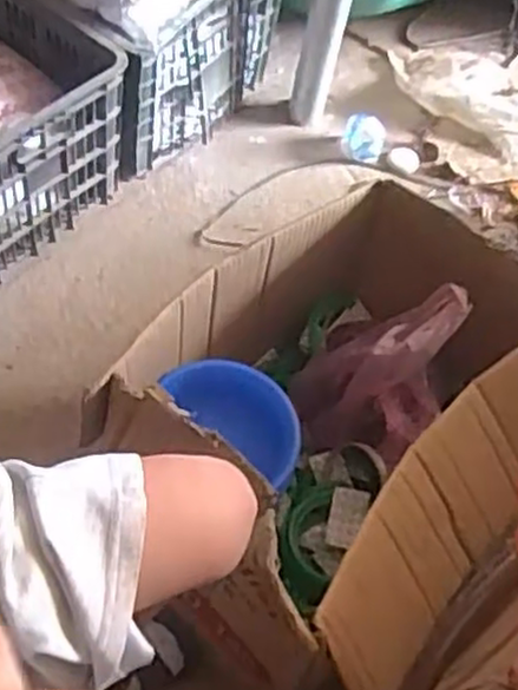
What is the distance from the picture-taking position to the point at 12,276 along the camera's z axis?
4.208ft

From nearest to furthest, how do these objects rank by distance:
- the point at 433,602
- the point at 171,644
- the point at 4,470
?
the point at 4,470, the point at 433,602, the point at 171,644

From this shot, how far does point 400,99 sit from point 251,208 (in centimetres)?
41.0

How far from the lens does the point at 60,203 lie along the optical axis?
1.296 metres

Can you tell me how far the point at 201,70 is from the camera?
1.368 meters

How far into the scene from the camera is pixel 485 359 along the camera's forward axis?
3.145 feet

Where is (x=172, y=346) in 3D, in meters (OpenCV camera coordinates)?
(-0.096, 0.001, 0.900)

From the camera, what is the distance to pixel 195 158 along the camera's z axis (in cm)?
148.7

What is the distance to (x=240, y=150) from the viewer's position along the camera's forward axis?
4.926ft

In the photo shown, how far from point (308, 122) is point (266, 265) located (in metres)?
0.687

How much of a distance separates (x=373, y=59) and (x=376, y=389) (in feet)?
2.983

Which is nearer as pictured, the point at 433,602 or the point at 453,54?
the point at 433,602

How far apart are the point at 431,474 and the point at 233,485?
313 millimetres

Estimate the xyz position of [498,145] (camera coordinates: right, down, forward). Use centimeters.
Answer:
(41.2, -35.5, 156.9)

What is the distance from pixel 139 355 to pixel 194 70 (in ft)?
2.255

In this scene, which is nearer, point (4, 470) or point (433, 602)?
point (4, 470)

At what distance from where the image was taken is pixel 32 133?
111.6cm

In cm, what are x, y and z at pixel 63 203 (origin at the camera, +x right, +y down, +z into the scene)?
(-31.5, -22.7, 129.9)

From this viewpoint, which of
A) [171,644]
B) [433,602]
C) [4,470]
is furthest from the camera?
[171,644]

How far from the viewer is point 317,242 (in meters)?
1.025

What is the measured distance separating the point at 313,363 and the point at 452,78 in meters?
0.786

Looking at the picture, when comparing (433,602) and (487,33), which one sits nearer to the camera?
(433,602)

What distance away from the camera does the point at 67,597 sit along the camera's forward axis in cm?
50.6
